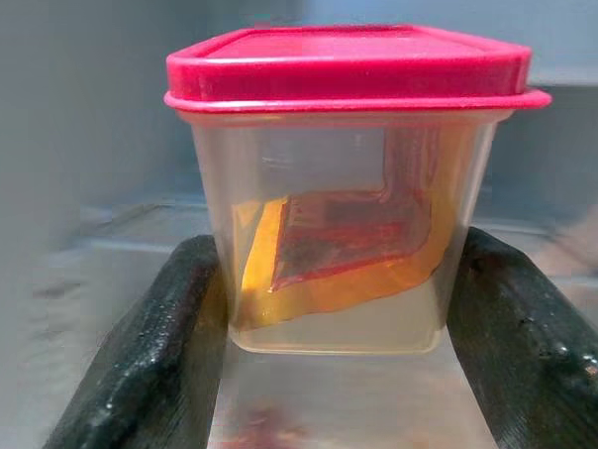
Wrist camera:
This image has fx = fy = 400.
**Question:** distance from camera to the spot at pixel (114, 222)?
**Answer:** 27.5 centimeters.

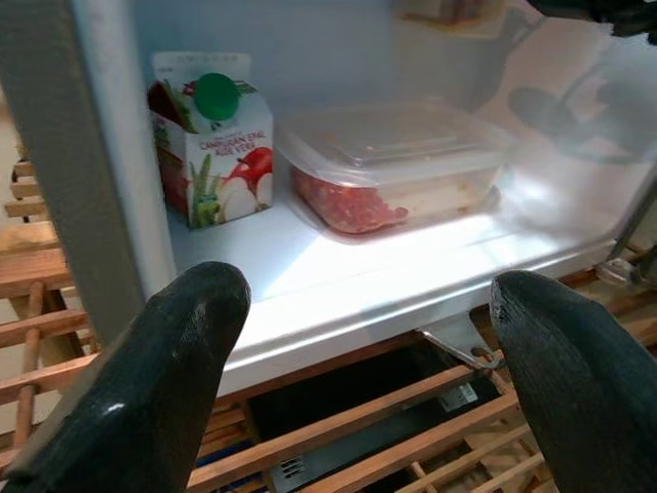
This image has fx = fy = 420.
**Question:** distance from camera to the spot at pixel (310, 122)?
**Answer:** 32.2 centimeters.

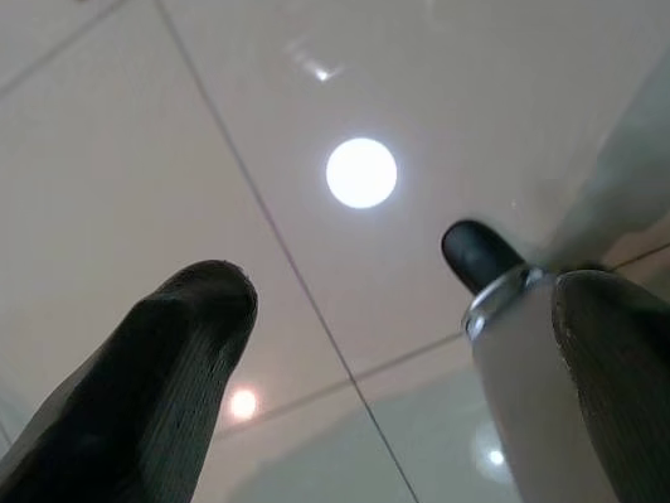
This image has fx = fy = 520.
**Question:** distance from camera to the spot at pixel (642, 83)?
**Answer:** 55.5 centimeters.

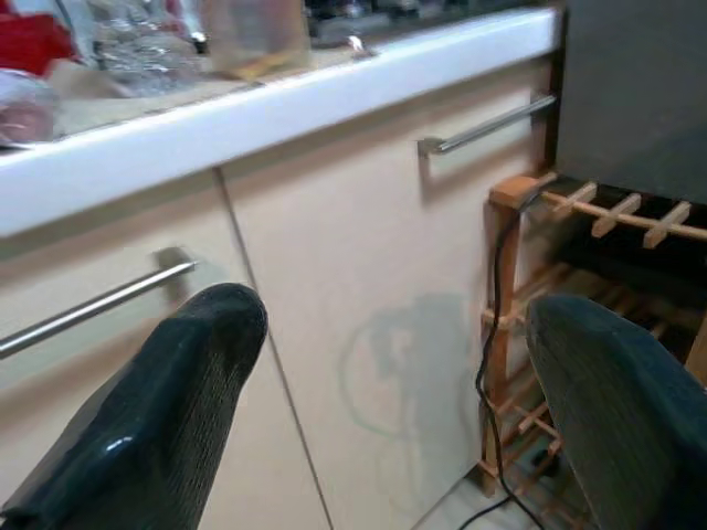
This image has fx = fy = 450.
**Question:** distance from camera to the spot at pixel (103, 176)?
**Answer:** 27.2 centimeters.

